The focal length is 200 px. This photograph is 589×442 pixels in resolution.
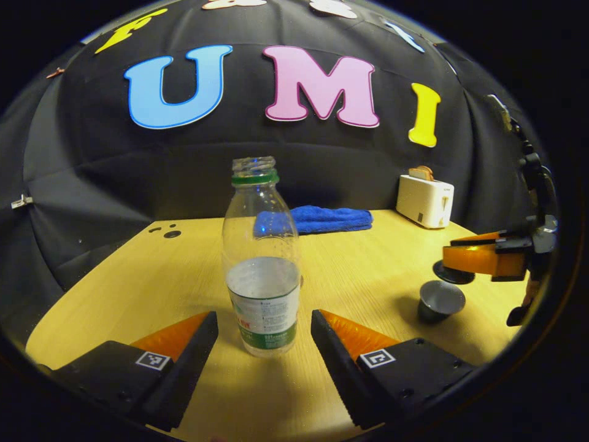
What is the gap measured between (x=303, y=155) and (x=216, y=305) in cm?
49.0

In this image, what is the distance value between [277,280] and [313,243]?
13.36 inches

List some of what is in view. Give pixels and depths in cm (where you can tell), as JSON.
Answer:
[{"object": "wooden table", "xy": [159, 289], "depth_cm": 26.9}, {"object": "small dark teacup", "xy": [440, 300]}, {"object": "dark lid", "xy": [452, 272]}]

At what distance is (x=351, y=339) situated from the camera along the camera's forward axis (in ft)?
0.338

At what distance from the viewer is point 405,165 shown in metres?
0.633

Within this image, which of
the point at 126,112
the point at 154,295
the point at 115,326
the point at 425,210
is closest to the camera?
the point at 115,326

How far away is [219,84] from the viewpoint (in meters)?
0.380

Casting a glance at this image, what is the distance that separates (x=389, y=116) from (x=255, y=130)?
459 millimetres

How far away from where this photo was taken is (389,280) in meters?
0.321

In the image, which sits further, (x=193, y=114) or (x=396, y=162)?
(x=396, y=162)

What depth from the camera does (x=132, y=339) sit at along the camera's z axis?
151mm

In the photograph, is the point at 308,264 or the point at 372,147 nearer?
the point at 308,264

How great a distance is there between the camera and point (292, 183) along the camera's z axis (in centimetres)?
58.7

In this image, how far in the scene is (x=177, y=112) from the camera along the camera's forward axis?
38.7 centimetres

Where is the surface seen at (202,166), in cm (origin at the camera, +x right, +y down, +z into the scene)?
(-25.6, -18.2, 49.6)

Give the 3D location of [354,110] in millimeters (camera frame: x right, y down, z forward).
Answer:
(206, -382, 499)

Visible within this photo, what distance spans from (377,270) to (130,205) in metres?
0.737

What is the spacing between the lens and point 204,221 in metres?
0.573
